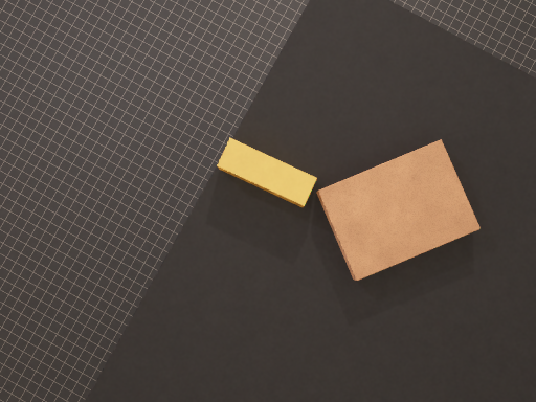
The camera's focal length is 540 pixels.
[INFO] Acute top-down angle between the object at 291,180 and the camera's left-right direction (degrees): 25
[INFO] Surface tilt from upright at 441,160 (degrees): 90
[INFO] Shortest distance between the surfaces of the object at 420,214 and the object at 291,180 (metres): 0.008
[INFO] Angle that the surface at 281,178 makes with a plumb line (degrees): 90
